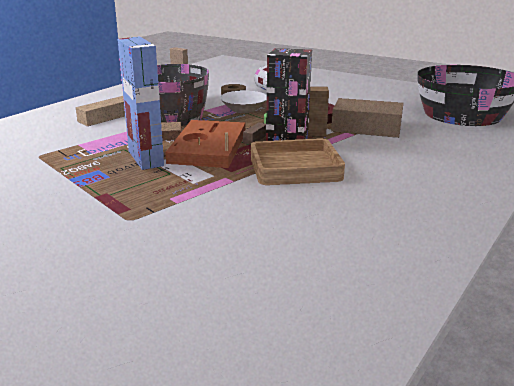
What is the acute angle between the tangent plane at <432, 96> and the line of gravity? approximately 16°
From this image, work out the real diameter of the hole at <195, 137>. approximately 54 mm
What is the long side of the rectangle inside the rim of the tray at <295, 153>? approximately 142 mm
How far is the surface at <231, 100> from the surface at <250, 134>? approximately 286 mm
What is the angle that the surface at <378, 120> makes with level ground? approximately 90°
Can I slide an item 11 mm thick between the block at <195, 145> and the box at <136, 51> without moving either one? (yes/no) no
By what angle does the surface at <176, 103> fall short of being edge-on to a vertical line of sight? approximately 10°
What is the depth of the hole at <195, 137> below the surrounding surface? approximately 14 mm
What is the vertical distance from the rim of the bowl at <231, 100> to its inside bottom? approximately 26 mm
